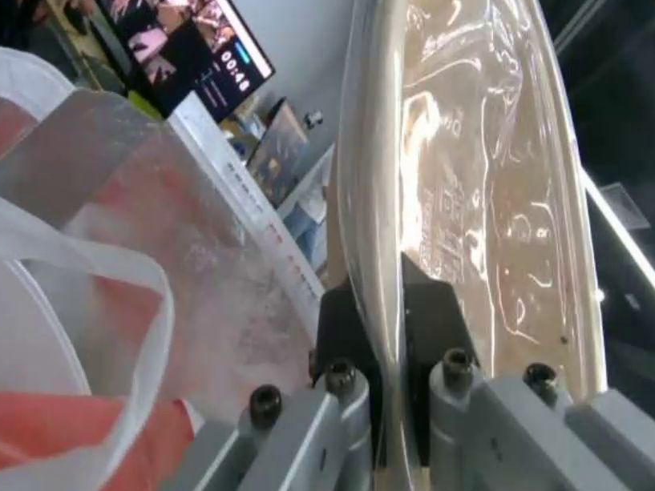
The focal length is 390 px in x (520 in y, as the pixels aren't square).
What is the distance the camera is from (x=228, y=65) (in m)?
1.402

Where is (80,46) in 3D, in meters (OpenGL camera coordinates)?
(-0.811, 0.494, -1.330)

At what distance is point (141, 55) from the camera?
1.393 metres

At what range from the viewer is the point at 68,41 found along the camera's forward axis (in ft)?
4.280

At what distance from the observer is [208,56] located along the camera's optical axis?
4.604ft

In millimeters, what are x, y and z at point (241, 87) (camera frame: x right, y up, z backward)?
(-294, 418, -1394)

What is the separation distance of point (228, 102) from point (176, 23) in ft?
0.950

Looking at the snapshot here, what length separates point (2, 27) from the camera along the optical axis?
1047 millimetres

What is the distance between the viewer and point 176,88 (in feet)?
4.531

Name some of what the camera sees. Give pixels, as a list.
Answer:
- bowl (462, 154)

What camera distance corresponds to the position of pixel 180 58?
139.8 cm

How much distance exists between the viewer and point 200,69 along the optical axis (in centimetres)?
139.6
